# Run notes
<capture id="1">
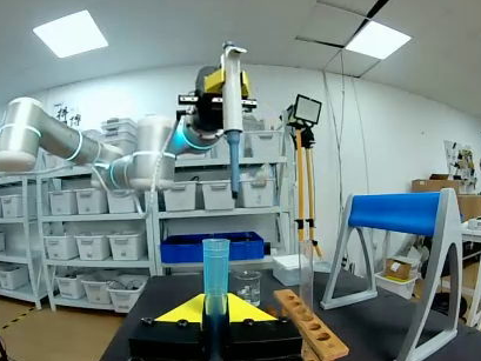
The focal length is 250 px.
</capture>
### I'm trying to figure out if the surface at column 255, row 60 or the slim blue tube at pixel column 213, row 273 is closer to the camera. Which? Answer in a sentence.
The slim blue tube at pixel column 213, row 273 is in front.

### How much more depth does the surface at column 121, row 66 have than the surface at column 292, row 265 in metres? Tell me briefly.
Estimated 1.73 meters.

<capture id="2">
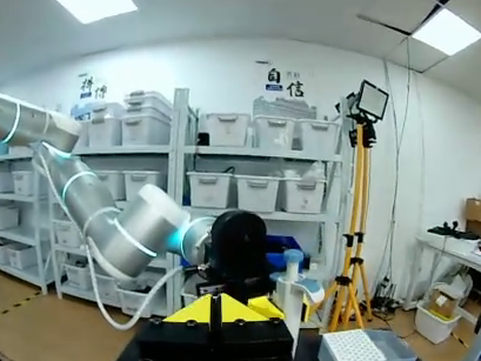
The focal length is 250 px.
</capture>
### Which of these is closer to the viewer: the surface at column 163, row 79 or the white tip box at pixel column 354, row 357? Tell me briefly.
Closer: the white tip box at pixel column 354, row 357

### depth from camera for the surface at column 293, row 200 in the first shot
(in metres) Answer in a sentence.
The depth is 2.09 meters.

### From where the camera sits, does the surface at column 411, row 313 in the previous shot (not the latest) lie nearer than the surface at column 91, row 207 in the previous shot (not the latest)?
yes

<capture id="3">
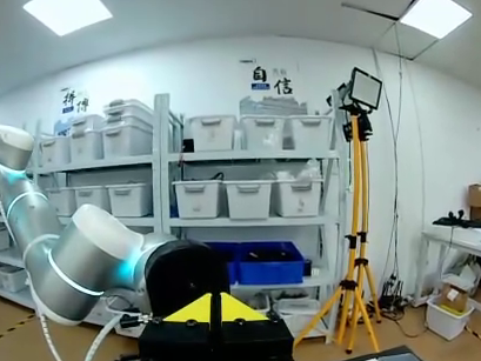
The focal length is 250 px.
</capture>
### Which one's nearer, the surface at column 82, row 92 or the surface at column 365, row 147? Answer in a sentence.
The surface at column 365, row 147 is nearer the lens.

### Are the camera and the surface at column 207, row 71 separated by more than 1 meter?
yes

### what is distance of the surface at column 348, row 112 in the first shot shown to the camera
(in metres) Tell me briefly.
Depth: 2.91 meters.

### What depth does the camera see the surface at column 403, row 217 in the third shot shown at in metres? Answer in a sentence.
The camera is 2.07 meters from the surface at column 403, row 217 in the third shot shown.

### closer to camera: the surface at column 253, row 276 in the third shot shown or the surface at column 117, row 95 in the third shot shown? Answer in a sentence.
Pretty sure it's the surface at column 253, row 276 in the third shot shown.

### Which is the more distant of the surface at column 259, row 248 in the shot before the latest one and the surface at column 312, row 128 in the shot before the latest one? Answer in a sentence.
I'd go with the surface at column 312, row 128 in the shot before the latest one.

